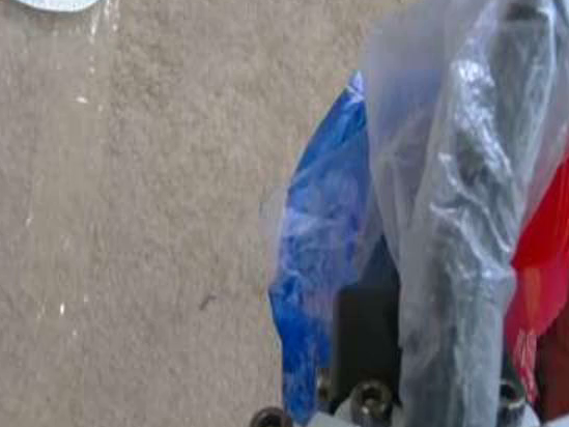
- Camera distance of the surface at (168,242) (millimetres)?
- Somewhere near 421 mm.
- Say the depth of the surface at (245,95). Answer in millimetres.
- Its depth is about 483 mm.
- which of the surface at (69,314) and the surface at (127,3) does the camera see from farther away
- The surface at (127,3) sits farther back.
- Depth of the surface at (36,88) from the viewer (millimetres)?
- 395 mm from the camera.
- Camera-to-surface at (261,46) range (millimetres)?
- About 504 mm from the camera.
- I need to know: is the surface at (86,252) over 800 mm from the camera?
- no
